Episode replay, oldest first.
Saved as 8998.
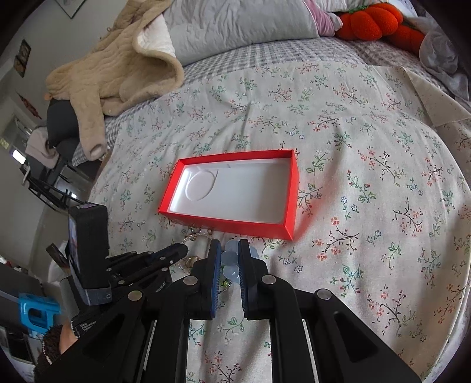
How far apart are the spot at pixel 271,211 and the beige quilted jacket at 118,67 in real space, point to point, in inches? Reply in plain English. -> The distance separating the spot at pixel 271,211 and the beige quilted jacket at 118,67 is roughly 42.9 inches.
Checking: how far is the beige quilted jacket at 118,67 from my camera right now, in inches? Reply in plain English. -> From the viewpoint of this photo, the beige quilted jacket at 118,67 is 25.6 inches away.
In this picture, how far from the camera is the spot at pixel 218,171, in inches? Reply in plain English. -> Judging by eye, the spot at pixel 218,171 is 10.4 inches from the camera.
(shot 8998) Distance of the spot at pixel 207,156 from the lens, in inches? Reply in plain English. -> The distance from the camera to the spot at pixel 207,156 comes out to 10.2 inches.
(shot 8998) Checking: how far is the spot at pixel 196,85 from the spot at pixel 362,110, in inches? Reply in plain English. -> Measured in 3D, the distance from the spot at pixel 196,85 to the spot at pixel 362,110 is 16.9 inches.
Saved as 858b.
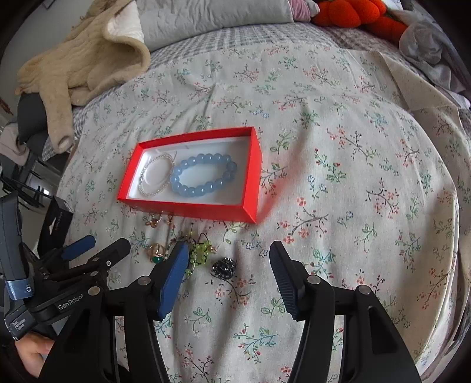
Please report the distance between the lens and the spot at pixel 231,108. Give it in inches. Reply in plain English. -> The camera sees the spot at pixel 231,108 at a depth of 11.2 inches.
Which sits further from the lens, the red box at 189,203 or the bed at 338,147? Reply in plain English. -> Out of the bed at 338,147 and the red box at 189,203, the one further from the camera is the bed.
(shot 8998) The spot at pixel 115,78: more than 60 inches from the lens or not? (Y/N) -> N
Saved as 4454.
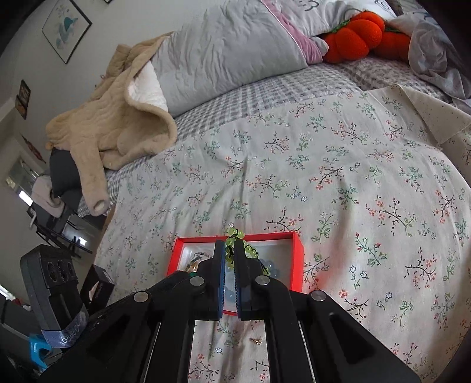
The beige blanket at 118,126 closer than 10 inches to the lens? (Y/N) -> N
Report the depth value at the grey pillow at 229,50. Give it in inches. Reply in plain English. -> The estimated depth of the grey pillow at 229,50 from the camera is 18.8 inches.
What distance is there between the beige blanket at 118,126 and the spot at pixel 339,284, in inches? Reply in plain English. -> In the real scene, the beige blanket at 118,126 and the spot at pixel 339,284 are separated by 43.9 inches, point to point.
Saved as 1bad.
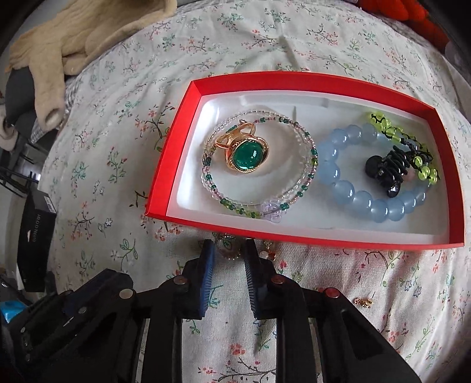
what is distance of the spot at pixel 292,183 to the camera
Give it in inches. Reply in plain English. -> Looking through the camera, the spot at pixel 292,183 is about 3.5 inches away.
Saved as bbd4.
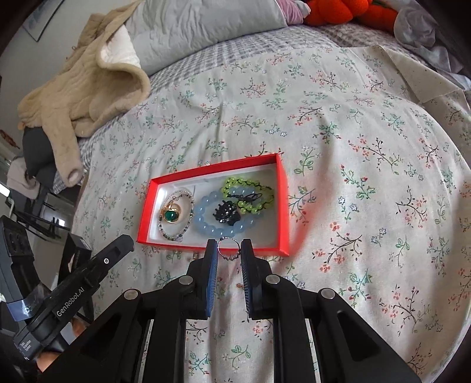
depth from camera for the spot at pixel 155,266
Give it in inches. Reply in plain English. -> The distance from the camera to the spot at pixel 155,266 is 9.9 inches.
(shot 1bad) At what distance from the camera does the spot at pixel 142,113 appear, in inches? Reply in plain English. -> The z-distance from the camera to the spot at pixel 142,113 is 7.2 inches.
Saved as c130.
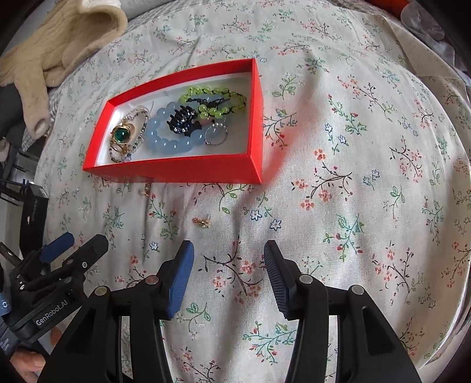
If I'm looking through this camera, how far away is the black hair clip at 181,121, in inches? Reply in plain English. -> Looking through the camera, the black hair clip at 181,121 is about 5.0 inches away.
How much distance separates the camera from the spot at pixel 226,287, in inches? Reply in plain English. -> The distance from the camera to the spot at pixel 226,287 comes out to 5.5 inches.
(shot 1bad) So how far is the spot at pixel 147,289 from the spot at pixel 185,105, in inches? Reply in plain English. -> The spot at pixel 185,105 lies at a distance from the spot at pixel 147,289 of about 5.6 inches.
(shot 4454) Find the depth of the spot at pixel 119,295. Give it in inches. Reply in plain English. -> The camera depth at the spot at pixel 119,295 is 12.9 inches.
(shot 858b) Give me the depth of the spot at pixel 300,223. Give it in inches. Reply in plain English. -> From the lens, the spot at pixel 300,223 is about 7.6 inches away.
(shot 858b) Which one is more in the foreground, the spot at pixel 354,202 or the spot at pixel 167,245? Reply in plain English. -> Of the spot at pixel 167,245 and the spot at pixel 354,202, the one nearer the lens is the spot at pixel 354,202.
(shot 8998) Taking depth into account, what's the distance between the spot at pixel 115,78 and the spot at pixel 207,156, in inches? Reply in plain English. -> The estimated distance from the spot at pixel 207,156 to the spot at pixel 115,78 is 37.6 inches.
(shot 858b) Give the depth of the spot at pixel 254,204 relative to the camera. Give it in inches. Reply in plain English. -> The spot at pixel 254,204 sits 7.8 inches from the camera.
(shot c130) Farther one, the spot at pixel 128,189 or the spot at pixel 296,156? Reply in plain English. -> Ranking the spot at pixel 128,189 and the spot at pixel 296,156 by depth, the farther comes out as the spot at pixel 128,189.
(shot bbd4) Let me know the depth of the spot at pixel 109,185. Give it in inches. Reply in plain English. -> The estimated depth of the spot at pixel 109,185 from the camera is 15.3 inches.
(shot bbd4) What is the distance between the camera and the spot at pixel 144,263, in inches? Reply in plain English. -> The spot at pixel 144,263 appears at a camera distance of 10.2 inches.
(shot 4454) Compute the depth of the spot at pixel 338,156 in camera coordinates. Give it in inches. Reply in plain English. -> Relative to the camera, the spot at pixel 338,156 sits at a depth of 11.0 inches.
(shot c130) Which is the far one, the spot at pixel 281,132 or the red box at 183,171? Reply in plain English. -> Of the spot at pixel 281,132 and the red box at 183,171, the one sitting further away is the spot at pixel 281,132.
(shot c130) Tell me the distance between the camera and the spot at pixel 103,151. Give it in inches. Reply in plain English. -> The z-distance from the camera to the spot at pixel 103,151 is 6.6 inches.
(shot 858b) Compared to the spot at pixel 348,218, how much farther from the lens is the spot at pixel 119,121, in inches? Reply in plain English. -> How much farther the spot at pixel 119,121 is than the spot at pixel 348,218 from the camera: 9.4 inches.
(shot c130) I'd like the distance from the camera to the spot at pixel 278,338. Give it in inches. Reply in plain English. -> From the lens, the spot at pixel 278,338 is about 4.6 inches away.
